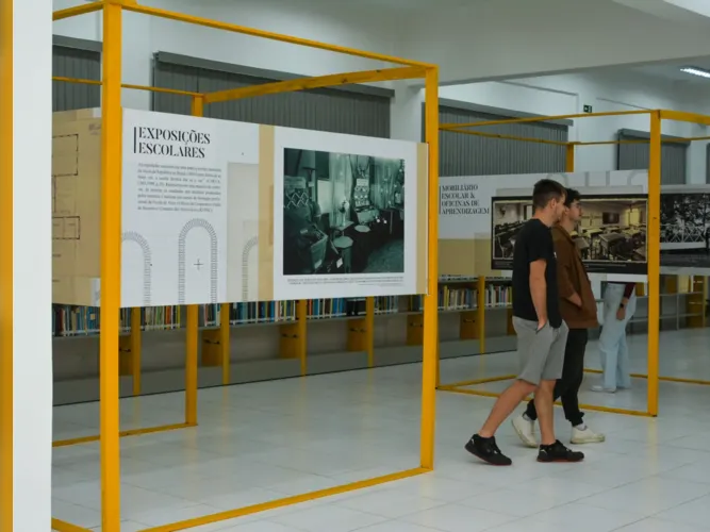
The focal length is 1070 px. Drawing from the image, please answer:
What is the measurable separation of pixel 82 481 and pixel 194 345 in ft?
4.90

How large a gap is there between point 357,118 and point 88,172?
23.7 feet

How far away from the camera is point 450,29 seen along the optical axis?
11290 mm

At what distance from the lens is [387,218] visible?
19.8ft

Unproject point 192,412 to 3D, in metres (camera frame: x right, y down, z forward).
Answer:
(-1.16, 1.04, 7.68)

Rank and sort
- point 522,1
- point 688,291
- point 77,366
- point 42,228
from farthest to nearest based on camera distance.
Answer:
point 688,291 → point 522,1 → point 77,366 → point 42,228

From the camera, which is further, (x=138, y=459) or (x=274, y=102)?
(x=274, y=102)

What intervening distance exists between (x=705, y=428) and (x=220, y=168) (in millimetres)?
4343

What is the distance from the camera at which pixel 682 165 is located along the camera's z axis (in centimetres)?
1770

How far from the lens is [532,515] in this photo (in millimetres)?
5164

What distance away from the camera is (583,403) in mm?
8717

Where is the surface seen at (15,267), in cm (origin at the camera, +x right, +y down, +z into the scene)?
(-97, 0, 311)

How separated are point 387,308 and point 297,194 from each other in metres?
6.27

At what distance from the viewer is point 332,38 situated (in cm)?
1132

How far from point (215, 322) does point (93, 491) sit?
421 cm

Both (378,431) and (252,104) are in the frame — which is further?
(252,104)

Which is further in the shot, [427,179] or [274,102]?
[274,102]

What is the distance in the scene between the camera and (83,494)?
566cm

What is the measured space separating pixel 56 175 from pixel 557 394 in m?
3.48

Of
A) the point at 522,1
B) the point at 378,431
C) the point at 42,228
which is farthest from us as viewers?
the point at 522,1

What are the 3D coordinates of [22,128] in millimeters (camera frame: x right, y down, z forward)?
(-934, -389, 3060)

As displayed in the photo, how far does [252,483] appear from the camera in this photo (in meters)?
5.91

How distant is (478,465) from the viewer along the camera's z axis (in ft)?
20.8
